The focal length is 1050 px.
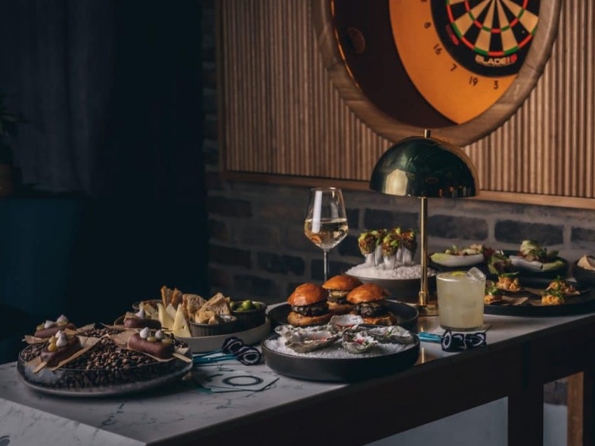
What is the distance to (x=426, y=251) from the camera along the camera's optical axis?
2.34 metres

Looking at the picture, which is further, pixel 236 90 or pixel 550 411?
pixel 236 90

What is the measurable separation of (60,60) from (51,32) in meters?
0.10

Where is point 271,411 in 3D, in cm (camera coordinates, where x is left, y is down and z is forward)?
(4, 30, 167)

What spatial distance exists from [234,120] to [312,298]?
1.71 meters

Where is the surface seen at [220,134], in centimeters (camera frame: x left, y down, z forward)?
(28, -32, 378)

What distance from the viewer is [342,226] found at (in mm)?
2325

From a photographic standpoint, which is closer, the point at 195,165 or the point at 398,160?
the point at 398,160

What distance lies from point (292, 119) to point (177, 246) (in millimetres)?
696

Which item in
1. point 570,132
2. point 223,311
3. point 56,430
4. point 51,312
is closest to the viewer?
point 56,430

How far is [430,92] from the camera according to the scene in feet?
10.7

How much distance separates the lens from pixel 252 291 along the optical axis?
3.78 m

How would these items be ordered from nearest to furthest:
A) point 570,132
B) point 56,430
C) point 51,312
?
point 56,430 → point 570,132 → point 51,312

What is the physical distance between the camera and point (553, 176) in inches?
112

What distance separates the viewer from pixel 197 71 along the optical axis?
386 cm

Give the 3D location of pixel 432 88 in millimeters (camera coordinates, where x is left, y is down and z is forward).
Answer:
(-419, -418, 3247)

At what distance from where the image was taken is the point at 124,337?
1.86m

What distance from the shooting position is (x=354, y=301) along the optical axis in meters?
2.16

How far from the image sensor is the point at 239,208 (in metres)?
3.78

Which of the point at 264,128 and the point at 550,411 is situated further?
the point at 264,128

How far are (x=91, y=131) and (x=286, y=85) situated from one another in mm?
718

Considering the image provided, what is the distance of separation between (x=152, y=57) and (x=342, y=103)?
82cm

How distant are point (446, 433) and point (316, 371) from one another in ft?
4.44
